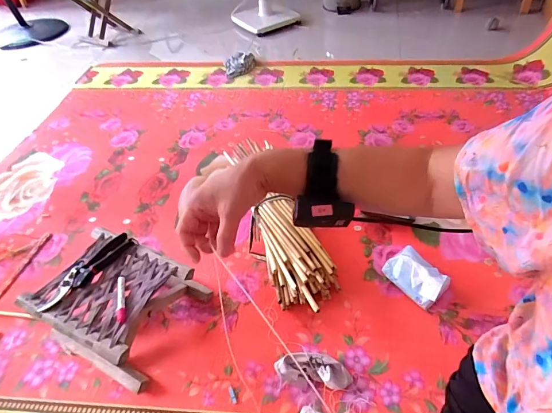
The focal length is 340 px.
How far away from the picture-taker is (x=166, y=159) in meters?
1.308

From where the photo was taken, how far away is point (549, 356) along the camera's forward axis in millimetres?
265

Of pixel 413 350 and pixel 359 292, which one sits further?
pixel 359 292

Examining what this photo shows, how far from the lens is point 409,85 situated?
4.730ft

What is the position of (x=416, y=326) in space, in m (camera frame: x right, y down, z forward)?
(0.330, 0.280, 0.771)

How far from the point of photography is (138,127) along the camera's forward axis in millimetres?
1466

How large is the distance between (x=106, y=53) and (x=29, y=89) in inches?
17.65

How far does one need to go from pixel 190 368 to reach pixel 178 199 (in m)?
0.543

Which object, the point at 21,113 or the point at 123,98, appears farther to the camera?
the point at 21,113

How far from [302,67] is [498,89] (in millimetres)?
857

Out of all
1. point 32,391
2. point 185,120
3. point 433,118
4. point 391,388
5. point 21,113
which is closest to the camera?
point 391,388

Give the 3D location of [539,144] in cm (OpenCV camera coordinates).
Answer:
(18.9, -4.4, 22.6)

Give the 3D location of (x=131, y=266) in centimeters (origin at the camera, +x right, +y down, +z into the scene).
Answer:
(-31.4, 13.2, 80.4)

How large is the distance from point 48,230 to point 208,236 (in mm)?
924

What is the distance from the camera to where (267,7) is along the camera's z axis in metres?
1.936

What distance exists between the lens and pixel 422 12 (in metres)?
1.926

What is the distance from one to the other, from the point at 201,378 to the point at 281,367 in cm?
18.7

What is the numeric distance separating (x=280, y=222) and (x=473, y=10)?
203.6 centimetres

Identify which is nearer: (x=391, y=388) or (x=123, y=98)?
(x=391, y=388)

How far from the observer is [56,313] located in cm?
74.4

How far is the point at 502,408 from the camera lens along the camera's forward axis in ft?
1.123

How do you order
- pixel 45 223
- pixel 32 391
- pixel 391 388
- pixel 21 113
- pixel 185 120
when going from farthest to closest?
pixel 21 113
pixel 185 120
pixel 45 223
pixel 32 391
pixel 391 388

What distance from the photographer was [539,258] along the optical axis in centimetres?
25.1
